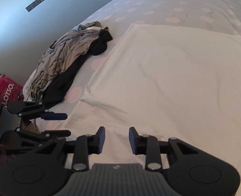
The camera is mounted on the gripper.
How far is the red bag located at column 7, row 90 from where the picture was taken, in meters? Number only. 0.997
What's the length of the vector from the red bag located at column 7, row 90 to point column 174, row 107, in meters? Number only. 1.551
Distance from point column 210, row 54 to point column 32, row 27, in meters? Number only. 1.914
